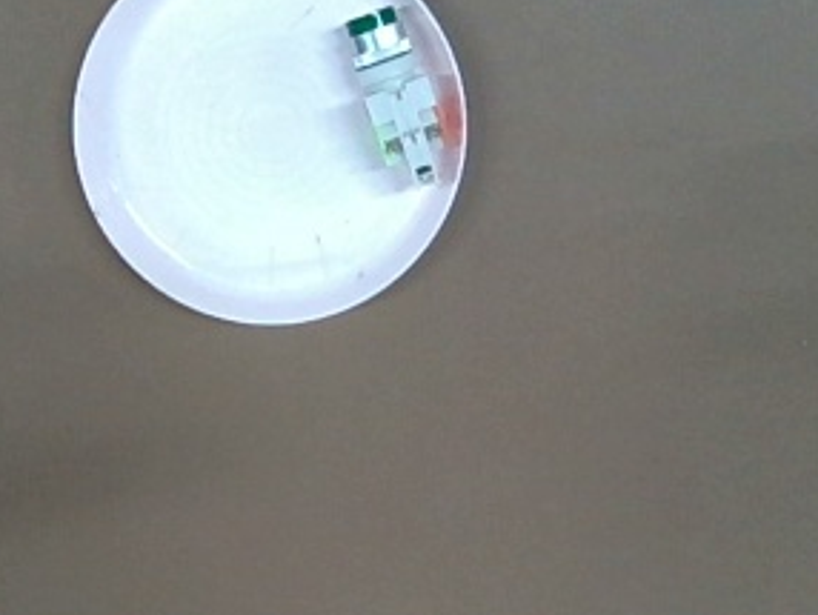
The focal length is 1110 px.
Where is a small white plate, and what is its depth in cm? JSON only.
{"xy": [235, 178], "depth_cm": 54.0}
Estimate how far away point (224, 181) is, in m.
0.541
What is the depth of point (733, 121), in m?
0.528
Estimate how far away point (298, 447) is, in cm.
57.3
